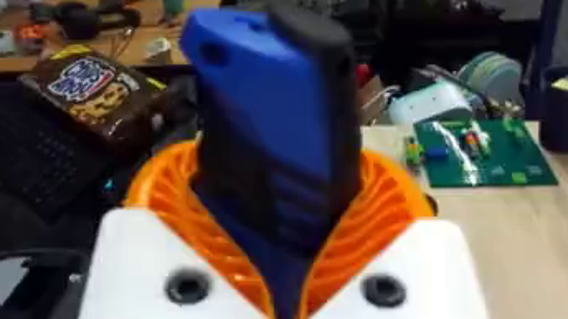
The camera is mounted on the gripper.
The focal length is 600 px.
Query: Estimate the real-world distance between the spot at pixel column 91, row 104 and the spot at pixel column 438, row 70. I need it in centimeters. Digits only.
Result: 64.9
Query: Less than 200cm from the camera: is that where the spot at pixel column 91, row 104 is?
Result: yes
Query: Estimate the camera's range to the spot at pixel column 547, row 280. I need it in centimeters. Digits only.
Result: 66.8
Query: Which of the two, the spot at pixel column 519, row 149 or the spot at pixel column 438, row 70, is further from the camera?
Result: spot at pixel column 438, row 70
